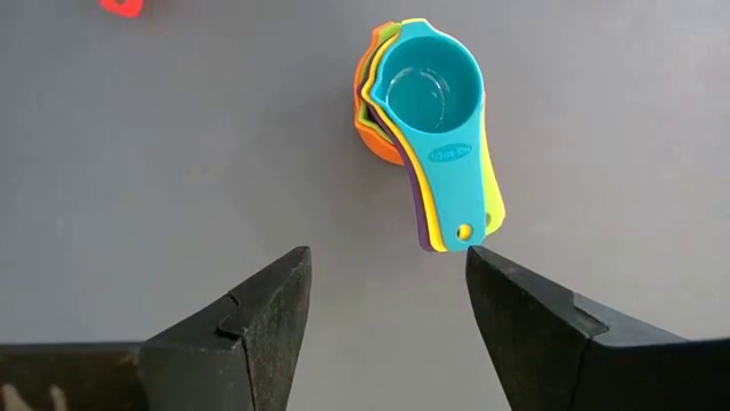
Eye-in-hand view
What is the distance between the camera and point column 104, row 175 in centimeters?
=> 26.6
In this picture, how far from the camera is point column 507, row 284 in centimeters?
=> 8.2
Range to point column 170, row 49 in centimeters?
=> 28.2
